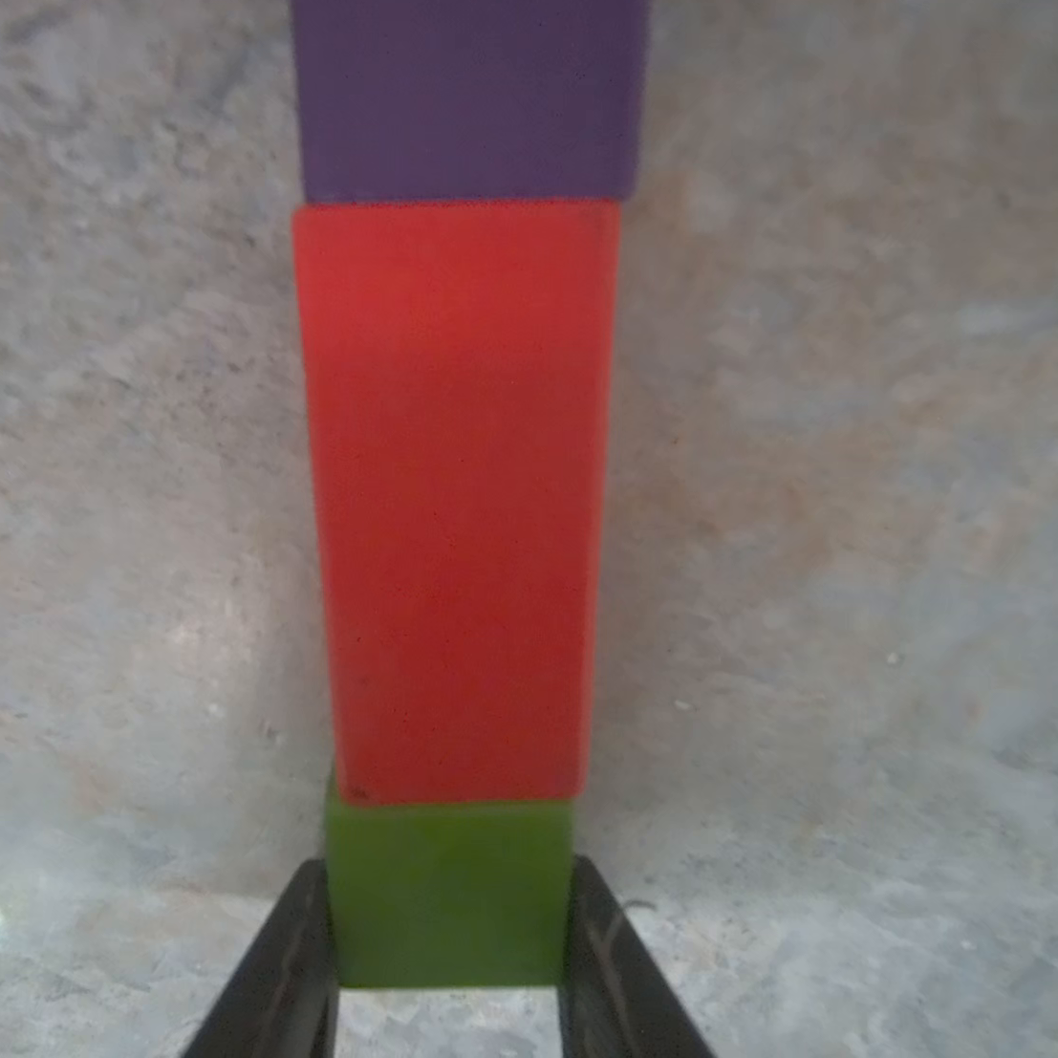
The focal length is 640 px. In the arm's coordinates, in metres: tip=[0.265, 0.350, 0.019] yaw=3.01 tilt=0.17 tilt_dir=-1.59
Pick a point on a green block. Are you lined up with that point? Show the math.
Green block: at (448, 876)
Going straight down, the gripper lands at: (450, 879)
Offset right in the image ≈ 0.000 m
Offset up in the image ≈ 0.012 m
Image right, in the arm's axes = (cos(yaw), sin(yaw)) = (cos(3.01), sin(3.01)) = (-0.991, 0.131)
Image up, in the arm's axes = (-sin(yaw), cos(yaw)) = (-0.131, -0.991)
Move = offset right * image right + offset up * image up = 0.000 * (-0.991, 0.131) + 0.012 * (-0.131, -0.991) = (-0.002, -0.012) m
Target = tip + move = (0.265, 0.350) + (-0.002, -0.012) = (0.263, 0.338) m
Distance to move = sqrt((-0.002)^2 + (-0.012)^2) = 0.012 m
Lined up (within 0.02 m)? 0.012 < 0.02, so yes
